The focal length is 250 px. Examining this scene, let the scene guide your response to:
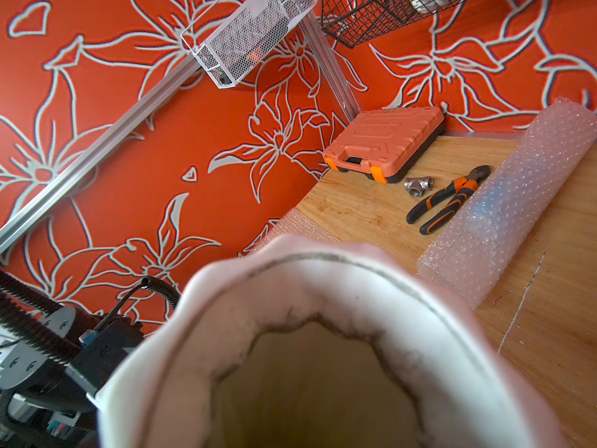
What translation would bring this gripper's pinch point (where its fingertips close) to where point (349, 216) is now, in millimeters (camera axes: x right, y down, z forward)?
(118, -65, 486)

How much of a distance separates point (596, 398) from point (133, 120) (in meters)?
0.791

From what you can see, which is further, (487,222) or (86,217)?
(86,217)

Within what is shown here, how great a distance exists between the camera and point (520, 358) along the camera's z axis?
0.272 metres

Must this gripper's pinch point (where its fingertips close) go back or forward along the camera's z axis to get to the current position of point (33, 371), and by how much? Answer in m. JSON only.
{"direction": "forward", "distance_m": 0.125}

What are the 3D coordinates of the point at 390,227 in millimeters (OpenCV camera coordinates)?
(181, 6, 492)

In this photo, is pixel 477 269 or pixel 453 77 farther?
pixel 453 77

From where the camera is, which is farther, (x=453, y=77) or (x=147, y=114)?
(x=147, y=114)

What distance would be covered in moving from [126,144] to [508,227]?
73.0cm

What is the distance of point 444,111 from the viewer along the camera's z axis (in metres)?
0.561

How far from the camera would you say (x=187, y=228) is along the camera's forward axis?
686 mm

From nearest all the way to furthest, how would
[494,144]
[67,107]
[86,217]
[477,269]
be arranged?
1. [477,269]
2. [494,144]
3. [67,107]
4. [86,217]

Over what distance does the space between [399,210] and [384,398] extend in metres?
0.462

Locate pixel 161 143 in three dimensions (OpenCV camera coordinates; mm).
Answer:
(-330, -182, 605)

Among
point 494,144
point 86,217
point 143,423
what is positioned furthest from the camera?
point 86,217

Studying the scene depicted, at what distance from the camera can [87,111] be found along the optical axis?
0.520 meters

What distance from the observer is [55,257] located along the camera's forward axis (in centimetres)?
57.0

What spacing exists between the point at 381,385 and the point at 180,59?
0.691 m

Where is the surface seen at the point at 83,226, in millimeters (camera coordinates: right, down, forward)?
(-491, 4, 577)

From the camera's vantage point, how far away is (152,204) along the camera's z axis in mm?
633

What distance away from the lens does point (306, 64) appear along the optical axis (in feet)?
2.328

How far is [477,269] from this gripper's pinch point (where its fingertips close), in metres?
0.307

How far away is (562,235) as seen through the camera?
31.8 centimetres

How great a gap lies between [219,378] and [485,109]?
626 mm

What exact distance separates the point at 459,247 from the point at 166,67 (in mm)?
659

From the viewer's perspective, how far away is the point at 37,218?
51.5 centimetres

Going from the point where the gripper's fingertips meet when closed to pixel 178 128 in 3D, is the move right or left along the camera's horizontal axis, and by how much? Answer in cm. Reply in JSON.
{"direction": "left", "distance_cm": 29.5}
